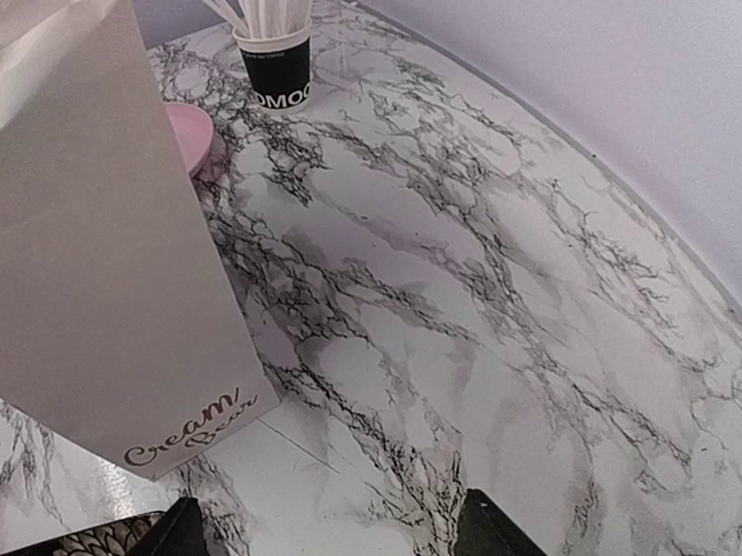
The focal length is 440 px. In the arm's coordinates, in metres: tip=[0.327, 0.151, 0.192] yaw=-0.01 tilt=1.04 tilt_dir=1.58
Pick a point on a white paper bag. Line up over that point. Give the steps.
White paper bag: at (85, 303)
Going straight down, the gripper lands at: (340, 544)
Gap right in the image ≈ -0.087 m
Gap up in the image ≈ 0.067 m
Image right, in the arm's axes = (cos(yaw), sin(yaw)) = (cos(-0.01), sin(-0.01)) = (1.000, -0.010)
Image up, in the arm's axes = (-sin(yaw), cos(yaw)) = (0.010, 1.000)
Move = gap right × image right + gap up × image up = -0.087 × (1.000, -0.010) + 0.067 × (0.010, 1.000) = (-0.086, 0.068) m
Goal = tip + move = (0.327, 0.151) + (-0.086, 0.068) = (0.241, 0.219) m
Length of the move = √((-0.086)² + 0.068²) = 0.110 m
Already lined up (within 0.02 m)? 0.110 ≥ 0.02, so no
